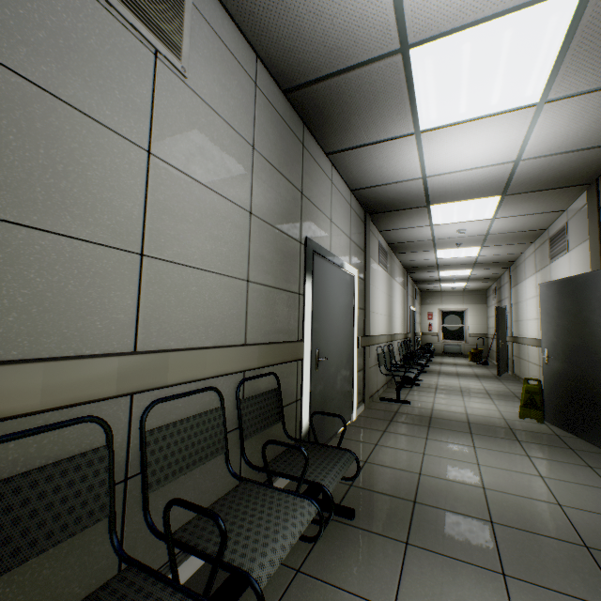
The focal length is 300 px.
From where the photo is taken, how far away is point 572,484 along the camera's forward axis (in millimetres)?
2637

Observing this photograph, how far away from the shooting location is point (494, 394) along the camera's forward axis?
626 cm

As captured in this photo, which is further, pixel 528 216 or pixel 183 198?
pixel 528 216

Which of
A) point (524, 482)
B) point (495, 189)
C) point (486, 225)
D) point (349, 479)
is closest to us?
point (349, 479)

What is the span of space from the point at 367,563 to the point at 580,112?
12.9 feet

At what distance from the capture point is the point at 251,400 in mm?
2008

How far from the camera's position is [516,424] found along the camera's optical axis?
427cm

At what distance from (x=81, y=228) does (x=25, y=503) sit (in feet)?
3.03

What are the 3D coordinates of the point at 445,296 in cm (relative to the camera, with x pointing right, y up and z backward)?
(746, 22, -1546)

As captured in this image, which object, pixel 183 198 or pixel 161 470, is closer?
pixel 161 470

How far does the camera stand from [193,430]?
1542mm

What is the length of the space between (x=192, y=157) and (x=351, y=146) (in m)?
2.19

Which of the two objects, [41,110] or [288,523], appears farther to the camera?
[288,523]

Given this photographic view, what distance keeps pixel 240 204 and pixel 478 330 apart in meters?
15.7

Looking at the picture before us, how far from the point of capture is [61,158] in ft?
3.56

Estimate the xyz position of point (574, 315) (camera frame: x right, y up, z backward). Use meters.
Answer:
(3.48, -0.18, -3.82)

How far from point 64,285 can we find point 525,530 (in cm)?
299

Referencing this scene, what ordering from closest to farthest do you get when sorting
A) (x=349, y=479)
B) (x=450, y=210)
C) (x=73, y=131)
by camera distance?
(x=73, y=131), (x=349, y=479), (x=450, y=210)

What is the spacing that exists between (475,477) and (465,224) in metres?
4.47

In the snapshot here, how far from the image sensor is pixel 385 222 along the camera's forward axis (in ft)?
18.4

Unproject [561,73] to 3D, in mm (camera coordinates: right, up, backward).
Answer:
(1992, 1733, -2297)

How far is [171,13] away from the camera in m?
1.51

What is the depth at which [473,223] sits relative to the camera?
217 inches
